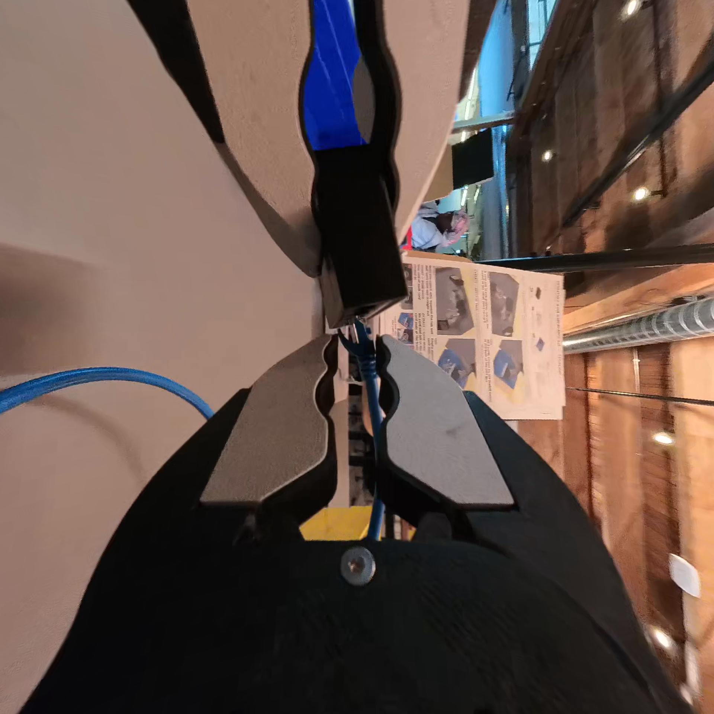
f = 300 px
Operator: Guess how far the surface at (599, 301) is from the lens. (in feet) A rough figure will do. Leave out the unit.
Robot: 12
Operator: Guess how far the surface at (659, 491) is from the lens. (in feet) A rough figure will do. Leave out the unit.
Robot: 11
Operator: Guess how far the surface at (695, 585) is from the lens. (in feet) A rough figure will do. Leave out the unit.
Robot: 8
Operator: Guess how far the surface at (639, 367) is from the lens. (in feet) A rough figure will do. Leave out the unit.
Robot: 12
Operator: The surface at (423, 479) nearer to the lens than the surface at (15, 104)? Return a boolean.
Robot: true
